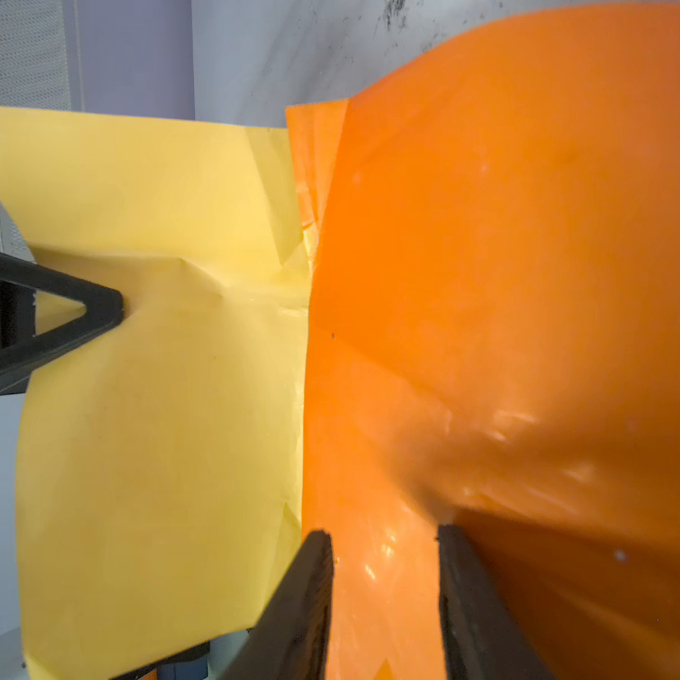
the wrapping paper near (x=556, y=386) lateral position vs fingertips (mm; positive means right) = +36
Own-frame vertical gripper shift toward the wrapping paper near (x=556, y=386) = up
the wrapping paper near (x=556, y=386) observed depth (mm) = 80
